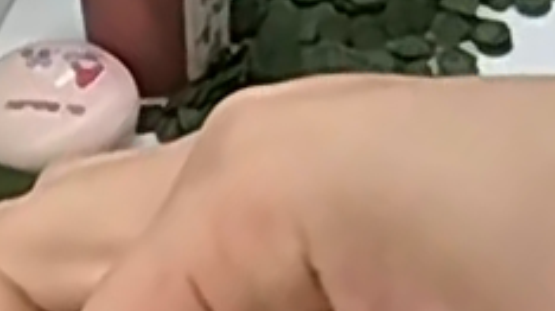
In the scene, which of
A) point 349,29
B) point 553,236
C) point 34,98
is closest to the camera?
point 553,236

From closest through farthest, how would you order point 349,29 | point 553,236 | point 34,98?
1. point 553,236
2. point 34,98
3. point 349,29

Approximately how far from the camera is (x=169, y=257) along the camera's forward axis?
0.168m

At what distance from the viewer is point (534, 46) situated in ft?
1.443

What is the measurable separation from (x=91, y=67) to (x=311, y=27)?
74mm

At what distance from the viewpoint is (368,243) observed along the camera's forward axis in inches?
6.35

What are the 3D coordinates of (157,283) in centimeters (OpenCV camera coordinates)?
(-1.4, 1.5, 16.8)

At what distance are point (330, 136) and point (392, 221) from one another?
0.49 inches

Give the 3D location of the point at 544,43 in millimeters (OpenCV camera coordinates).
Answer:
(82, -35, 440)

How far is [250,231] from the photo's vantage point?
0.165 meters

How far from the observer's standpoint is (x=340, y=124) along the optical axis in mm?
163

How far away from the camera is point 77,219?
0.636ft

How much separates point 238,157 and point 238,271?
0.045 feet

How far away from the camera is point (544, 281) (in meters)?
0.156

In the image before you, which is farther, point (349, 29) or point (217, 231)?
point (349, 29)

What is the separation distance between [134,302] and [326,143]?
0.102ft

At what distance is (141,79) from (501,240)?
274 mm

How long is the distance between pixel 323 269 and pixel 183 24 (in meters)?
0.252

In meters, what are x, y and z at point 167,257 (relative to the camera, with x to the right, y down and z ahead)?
(-0.013, 0.012, 0.168)

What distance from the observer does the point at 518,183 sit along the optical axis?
0.155 meters

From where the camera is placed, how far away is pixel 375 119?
0.532 feet

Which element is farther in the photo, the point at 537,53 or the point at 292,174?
the point at 537,53
